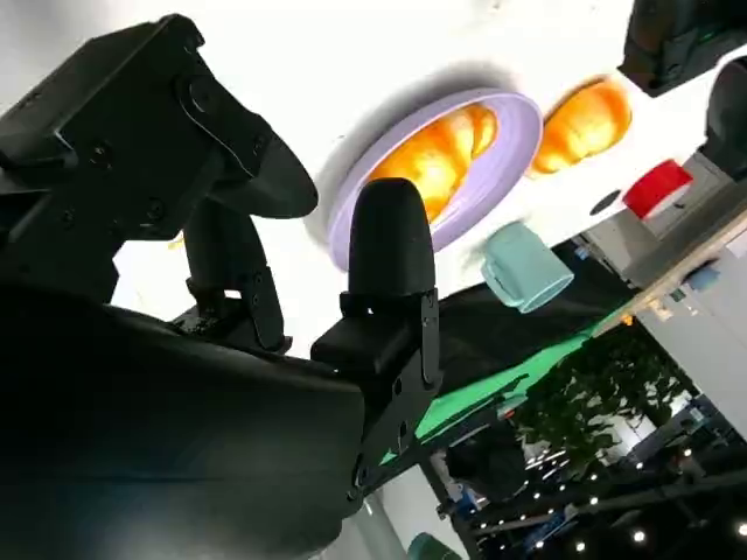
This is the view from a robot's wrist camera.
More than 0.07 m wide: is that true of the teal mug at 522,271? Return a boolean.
True
